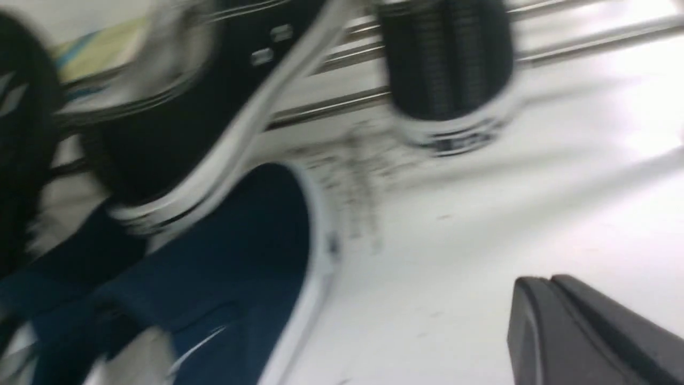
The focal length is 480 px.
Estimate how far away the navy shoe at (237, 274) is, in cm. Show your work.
Real size ~ 12.0 cm
Edges: (123, 274), (332, 274)
Size in pixels = 332 - 123 = 209 px
Distance from the camera = focal length * real size / size in pixels = 480 * 12.0 / 209 = 27.6 cm
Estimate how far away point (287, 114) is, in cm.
48.9
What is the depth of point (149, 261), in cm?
24.8
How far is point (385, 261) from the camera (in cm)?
31.1
